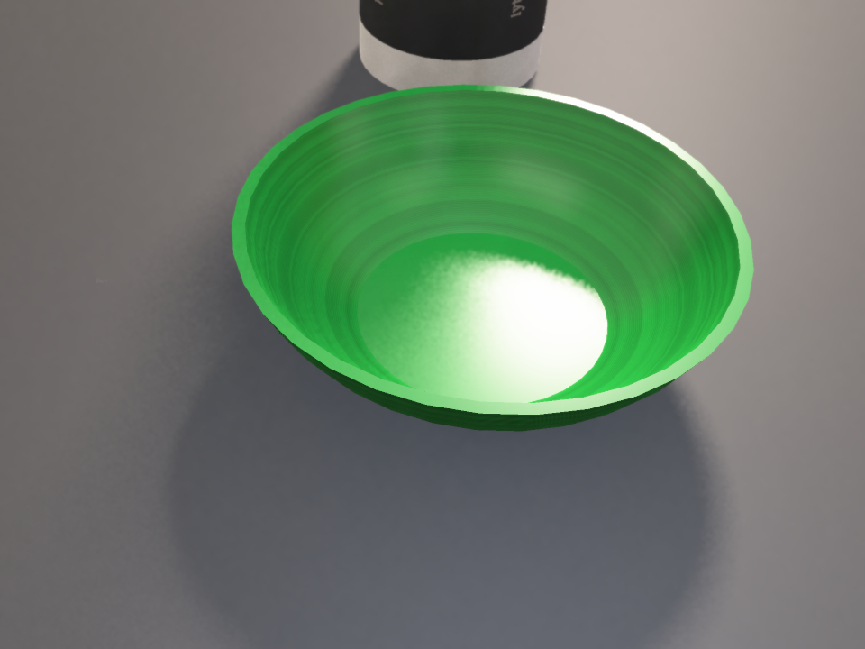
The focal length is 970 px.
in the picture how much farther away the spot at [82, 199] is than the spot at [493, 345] approx. 4.1 centimeters
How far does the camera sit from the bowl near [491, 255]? approx. 26.6 centimeters
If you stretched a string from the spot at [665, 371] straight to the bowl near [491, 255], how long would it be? approx. 8.2 centimeters
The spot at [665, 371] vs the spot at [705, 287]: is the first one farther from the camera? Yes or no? no
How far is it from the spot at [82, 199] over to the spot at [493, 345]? approx. 13.0 centimeters
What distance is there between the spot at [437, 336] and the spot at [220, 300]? approx. 5.9 centimeters
